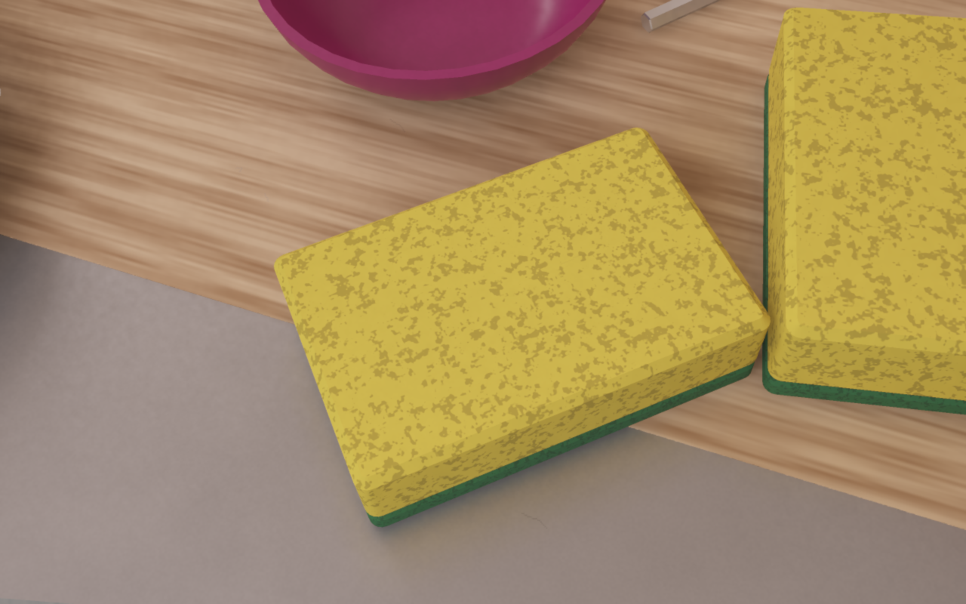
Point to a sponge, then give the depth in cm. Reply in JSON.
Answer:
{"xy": [517, 322], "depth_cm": 22.3}

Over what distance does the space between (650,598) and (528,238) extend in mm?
83

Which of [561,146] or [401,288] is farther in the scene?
[561,146]

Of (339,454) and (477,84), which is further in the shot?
(477,84)

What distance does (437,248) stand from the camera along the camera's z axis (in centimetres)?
23.4

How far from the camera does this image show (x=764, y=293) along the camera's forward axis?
0.250 m

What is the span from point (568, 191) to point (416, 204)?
1.96 inches

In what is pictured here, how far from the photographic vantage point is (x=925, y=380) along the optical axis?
0.222m

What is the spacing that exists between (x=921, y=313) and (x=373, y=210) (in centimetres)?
13.7

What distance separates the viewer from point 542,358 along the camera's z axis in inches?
8.57

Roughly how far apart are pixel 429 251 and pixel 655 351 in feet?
0.184

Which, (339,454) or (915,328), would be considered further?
(339,454)

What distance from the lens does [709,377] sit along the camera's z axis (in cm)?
23.1

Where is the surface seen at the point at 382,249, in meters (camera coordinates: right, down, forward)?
(-0.023, -0.012, 0.234)

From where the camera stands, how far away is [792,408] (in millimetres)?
237

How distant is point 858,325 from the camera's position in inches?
8.41

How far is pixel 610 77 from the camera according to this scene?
0.293 meters

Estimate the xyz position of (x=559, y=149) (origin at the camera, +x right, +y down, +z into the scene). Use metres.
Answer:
(0.021, -0.042, 0.280)
